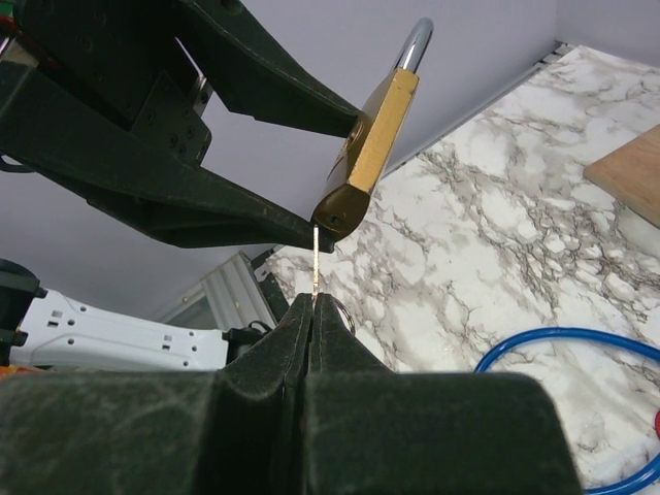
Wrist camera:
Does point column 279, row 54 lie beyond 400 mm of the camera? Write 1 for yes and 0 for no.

0

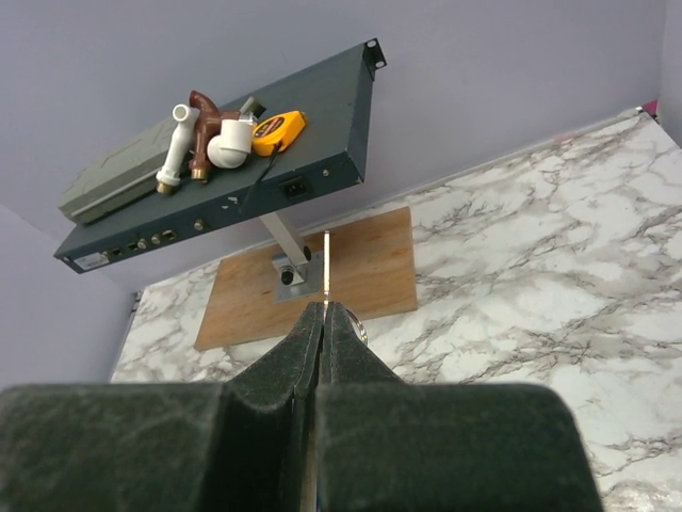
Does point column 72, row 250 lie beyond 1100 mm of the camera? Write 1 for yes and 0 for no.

0

